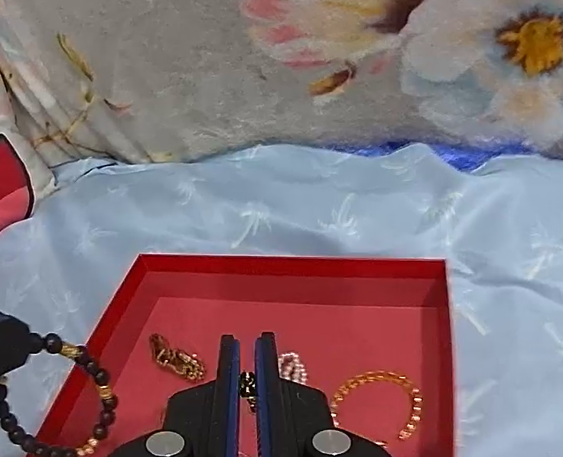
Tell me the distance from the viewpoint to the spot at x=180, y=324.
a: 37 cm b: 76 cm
a
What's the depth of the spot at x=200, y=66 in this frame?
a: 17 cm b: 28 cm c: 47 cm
c
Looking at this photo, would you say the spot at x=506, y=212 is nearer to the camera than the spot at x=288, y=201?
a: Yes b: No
a
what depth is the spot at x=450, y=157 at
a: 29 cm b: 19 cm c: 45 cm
c
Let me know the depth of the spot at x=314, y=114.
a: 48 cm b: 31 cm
a
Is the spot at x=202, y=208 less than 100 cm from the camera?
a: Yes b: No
a
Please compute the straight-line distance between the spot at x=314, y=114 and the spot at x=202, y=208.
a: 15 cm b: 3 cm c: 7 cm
a
